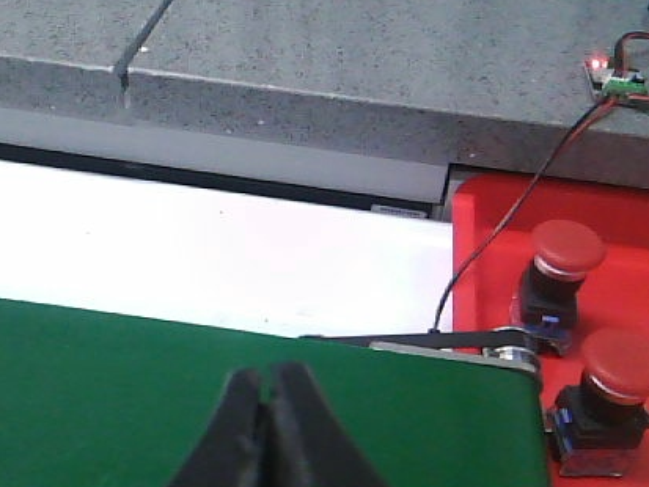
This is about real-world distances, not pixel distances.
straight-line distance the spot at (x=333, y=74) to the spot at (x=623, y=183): 8 inches.
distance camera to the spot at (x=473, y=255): 19 inches.
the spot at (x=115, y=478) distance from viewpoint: 12 inches.
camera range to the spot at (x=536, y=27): 23 inches.
